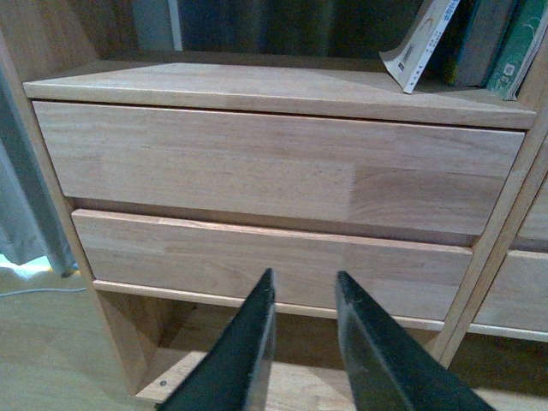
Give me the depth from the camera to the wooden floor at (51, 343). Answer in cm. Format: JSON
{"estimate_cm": 90.2}

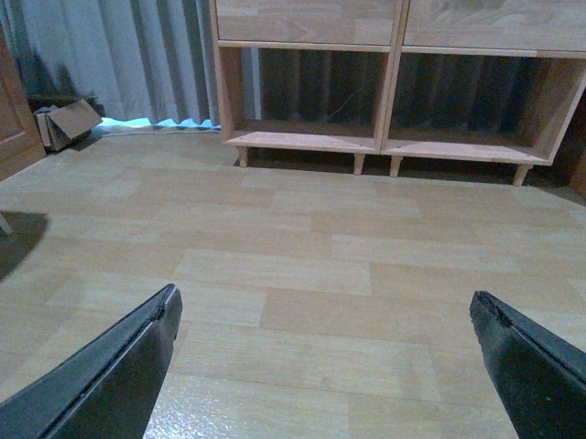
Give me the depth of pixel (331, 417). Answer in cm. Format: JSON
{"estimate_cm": 60.2}

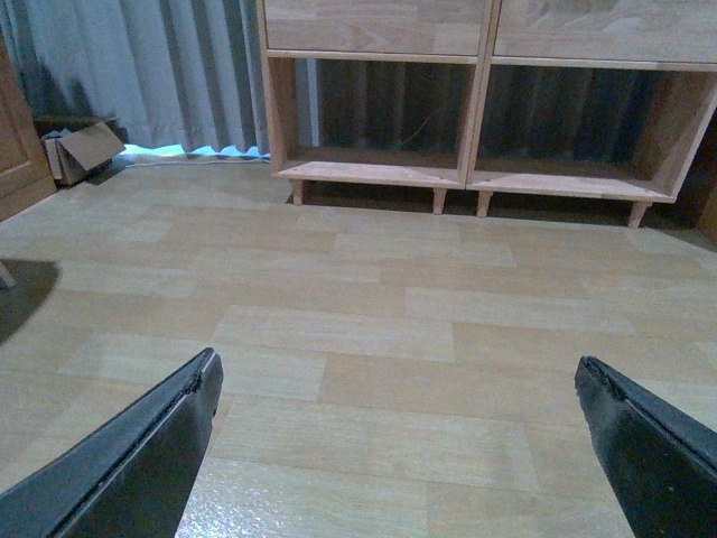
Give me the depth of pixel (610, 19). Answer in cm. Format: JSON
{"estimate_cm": 107.9}

